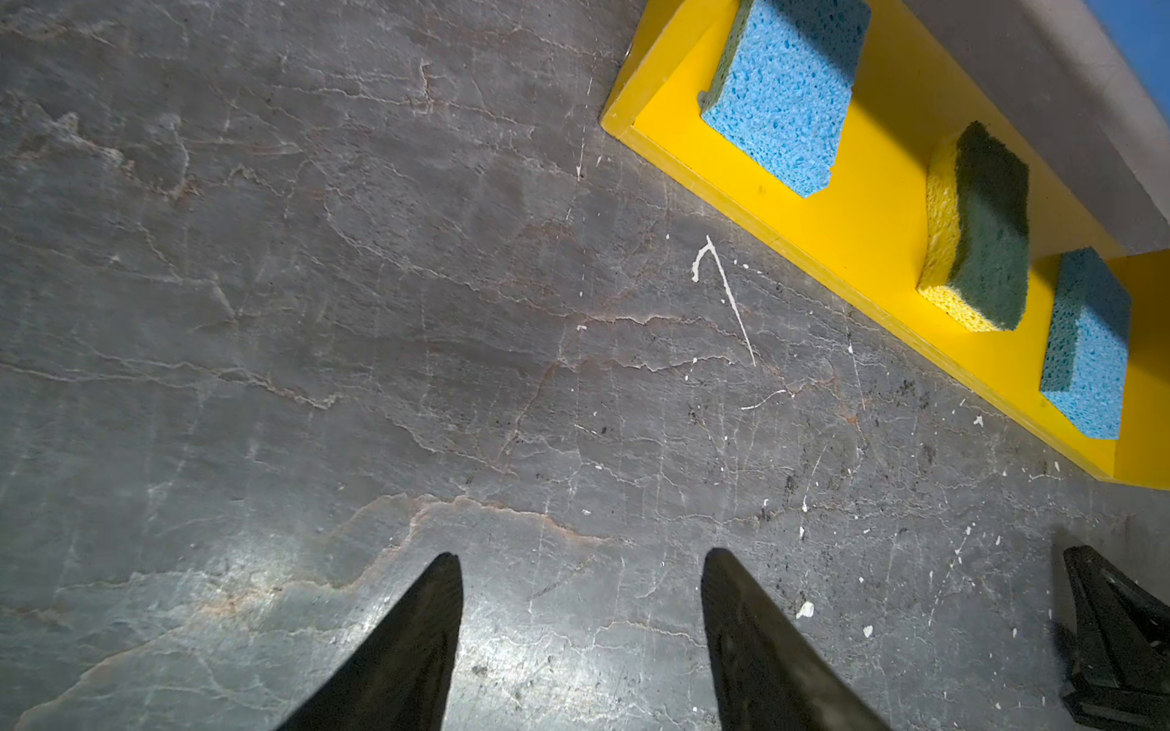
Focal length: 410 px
If the photo is cropped starting at the lower edge, would the blue sponge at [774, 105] be removed before the scourer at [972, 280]? No.
If a finger tracing straight across the picture must touch the blue sponge before the scourer, does it start from the right or left? Left.
If you sort the scourer and the blue sponge by negative x ascending, which is at index 0, the scourer or the blue sponge? The scourer.
Turn the image a quarter turn anticlockwise: which of the blue sponge or the scourer is then nearer the right-hand edge? The scourer.
